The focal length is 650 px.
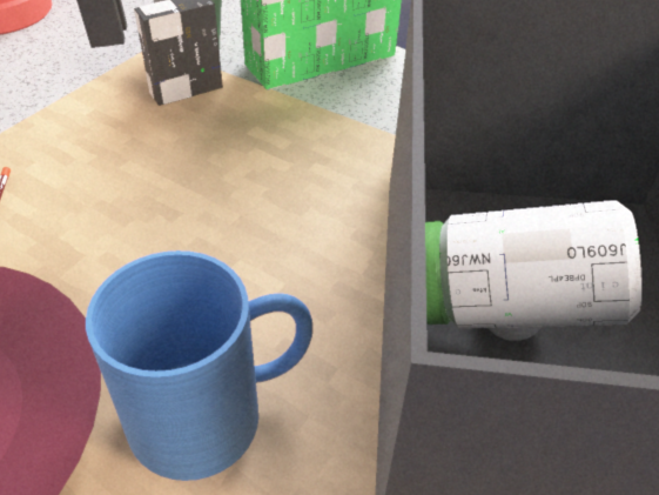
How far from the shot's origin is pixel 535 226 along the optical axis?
35.5cm

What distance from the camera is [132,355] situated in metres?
0.368

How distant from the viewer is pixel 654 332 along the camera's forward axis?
0.441 meters

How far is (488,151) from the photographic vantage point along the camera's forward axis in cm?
50.8

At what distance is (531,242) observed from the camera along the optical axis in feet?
1.147

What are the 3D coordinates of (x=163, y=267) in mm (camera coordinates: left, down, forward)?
(90, 11, 344)

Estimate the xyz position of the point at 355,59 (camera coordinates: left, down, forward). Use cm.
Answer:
(-2.6, -19.4, 67.7)

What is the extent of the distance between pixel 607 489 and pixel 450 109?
0.981ft

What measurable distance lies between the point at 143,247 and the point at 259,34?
9.96 inches

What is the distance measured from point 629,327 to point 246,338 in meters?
0.267

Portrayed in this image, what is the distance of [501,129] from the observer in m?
0.494

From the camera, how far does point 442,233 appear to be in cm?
37.5

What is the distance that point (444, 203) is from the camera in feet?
1.725

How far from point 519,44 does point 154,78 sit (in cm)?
33.3

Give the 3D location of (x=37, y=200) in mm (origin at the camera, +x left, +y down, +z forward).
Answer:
(245, -40, 522)

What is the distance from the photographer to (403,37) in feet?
3.480
